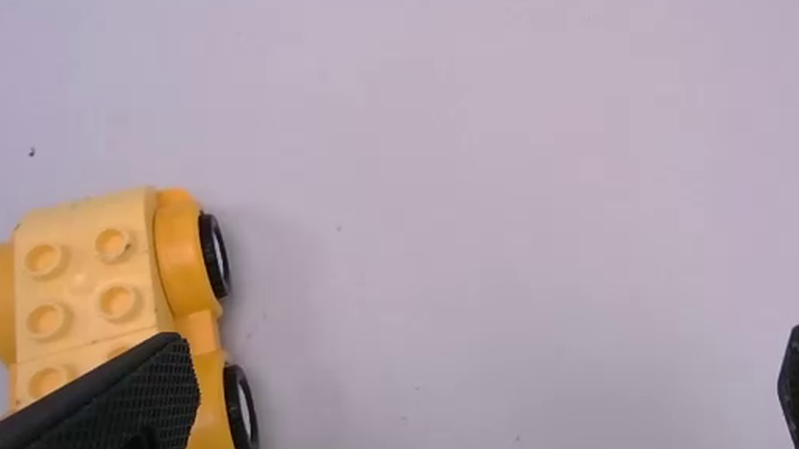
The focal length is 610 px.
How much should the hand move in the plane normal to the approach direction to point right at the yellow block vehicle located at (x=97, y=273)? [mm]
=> To center the yellow block vehicle located at (x=97, y=273) on the tool axis, the gripper moves 102 millimetres left and 28 millimetres down.
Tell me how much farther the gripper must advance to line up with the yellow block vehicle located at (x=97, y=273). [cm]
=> Approx. 5.7 centimetres.
